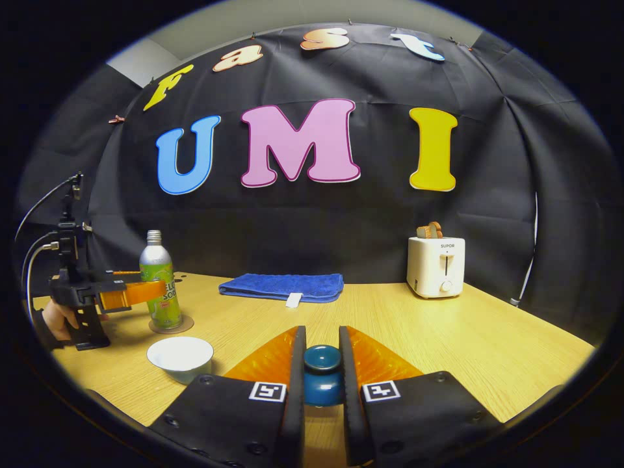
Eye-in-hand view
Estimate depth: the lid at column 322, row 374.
3.5 inches

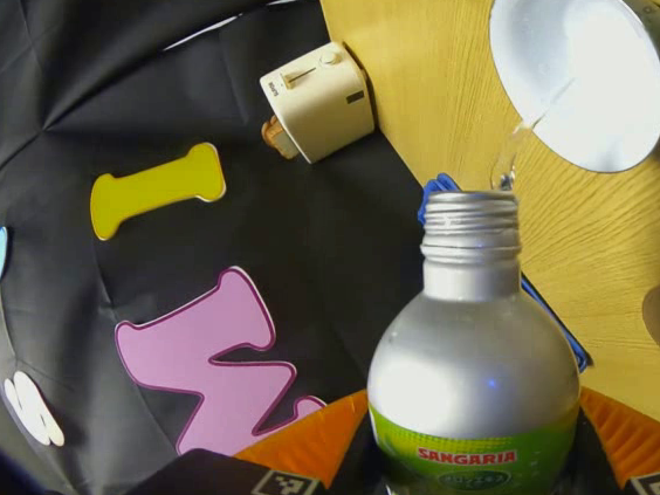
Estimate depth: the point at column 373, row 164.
28.1 inches

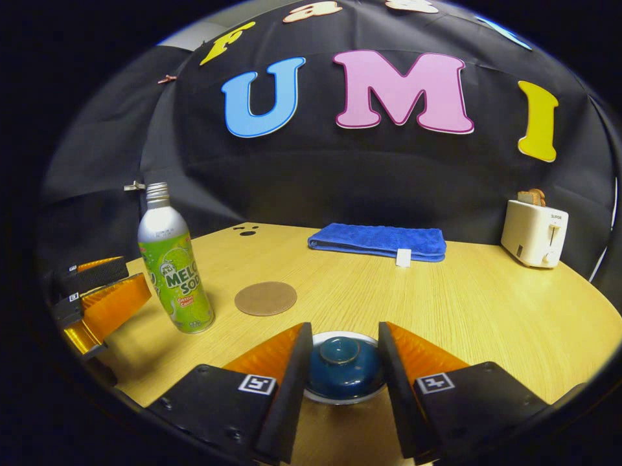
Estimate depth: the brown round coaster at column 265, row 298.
12.5 inches

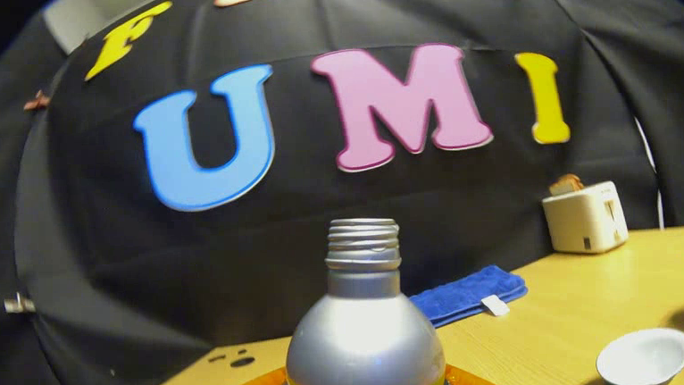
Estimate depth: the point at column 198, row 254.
21.6 inches

